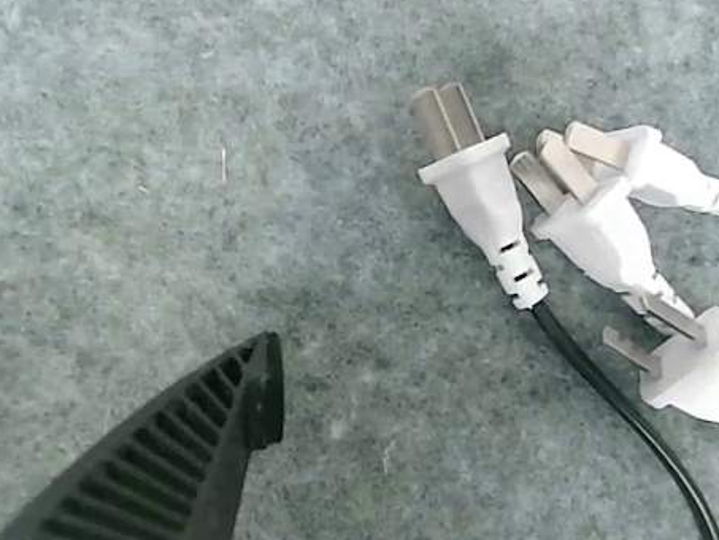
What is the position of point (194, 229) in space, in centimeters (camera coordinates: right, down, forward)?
(-3.8, -0.9, 16.2)

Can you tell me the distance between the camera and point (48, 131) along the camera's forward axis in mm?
161

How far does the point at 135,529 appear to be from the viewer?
8.6cm

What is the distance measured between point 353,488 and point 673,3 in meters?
0.153

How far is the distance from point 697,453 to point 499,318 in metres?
0.055

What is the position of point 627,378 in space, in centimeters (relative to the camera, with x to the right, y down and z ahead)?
(6.3, 2.5, 17.2)

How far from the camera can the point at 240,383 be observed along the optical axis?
119mm

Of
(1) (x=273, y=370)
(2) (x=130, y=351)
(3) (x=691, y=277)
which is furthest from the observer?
(3) (x=691, y=277)

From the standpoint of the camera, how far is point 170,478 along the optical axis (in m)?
0.094

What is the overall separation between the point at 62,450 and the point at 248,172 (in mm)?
72

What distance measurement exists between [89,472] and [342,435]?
0.073 meters

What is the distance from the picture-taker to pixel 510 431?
0.164 meters

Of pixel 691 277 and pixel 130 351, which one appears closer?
pixel 130 351

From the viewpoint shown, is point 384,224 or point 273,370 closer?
point 273,370

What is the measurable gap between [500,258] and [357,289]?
34 mm

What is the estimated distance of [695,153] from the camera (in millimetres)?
187

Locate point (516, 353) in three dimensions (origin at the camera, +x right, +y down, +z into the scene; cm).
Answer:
(3.6, 1.9, 16.8)

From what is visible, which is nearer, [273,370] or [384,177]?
[273,370]

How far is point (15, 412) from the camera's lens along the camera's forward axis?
14.7 centimetres

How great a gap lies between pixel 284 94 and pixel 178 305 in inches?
2.25

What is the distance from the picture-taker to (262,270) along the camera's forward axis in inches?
6.39

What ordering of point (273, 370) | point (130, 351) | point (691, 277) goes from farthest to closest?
point (691, 277) > point (130, 351) > point (273, 370)

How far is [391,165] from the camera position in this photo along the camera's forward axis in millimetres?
173
